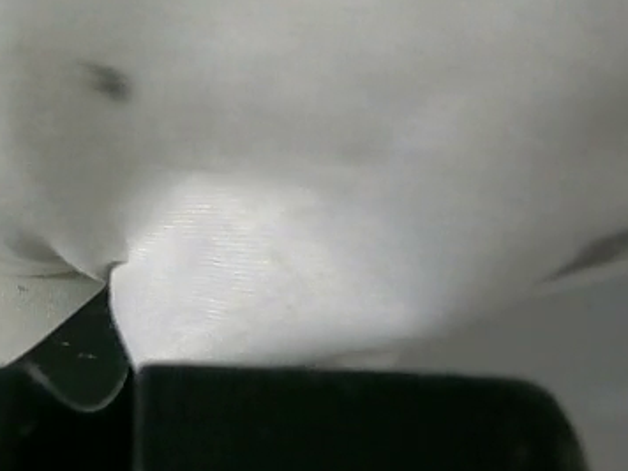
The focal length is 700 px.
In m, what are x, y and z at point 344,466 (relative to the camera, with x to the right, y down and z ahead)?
(0.001, 0.011, 0.033)

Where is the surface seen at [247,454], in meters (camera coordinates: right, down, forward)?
(-0.003, 0.010, 0.033)

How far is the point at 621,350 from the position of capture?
0.20m

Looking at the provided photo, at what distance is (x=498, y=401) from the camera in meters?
0.04

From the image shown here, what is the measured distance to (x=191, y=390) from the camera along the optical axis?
0.113ft

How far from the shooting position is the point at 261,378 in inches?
1.39

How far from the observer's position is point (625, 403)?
0.661 ft

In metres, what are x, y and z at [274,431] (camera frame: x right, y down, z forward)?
(-0.002, 0.009, 0.034)

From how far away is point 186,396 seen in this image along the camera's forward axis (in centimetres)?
3.4

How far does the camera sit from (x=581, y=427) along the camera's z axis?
20.9cm

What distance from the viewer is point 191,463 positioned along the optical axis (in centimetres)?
3.2

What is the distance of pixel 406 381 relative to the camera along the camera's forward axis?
0.118ft
